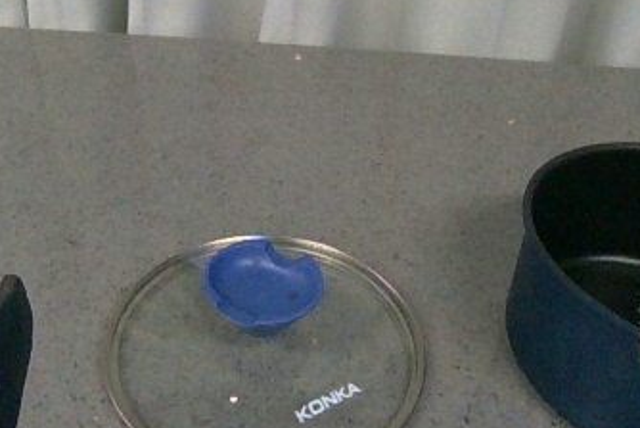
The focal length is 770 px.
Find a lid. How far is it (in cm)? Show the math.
Position in the image: (267, 361)
Endpoints: (108, 361), (424, 361)
Span in the image = 424 - 108 = 316 px
Real span ≈ 16.6 cm
Distance = focal length · real span / span in the image = 770 · 16.6 / 316 = 40.4 cm
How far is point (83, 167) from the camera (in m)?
0.558
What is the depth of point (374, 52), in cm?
73.6
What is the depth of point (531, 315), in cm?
38.2
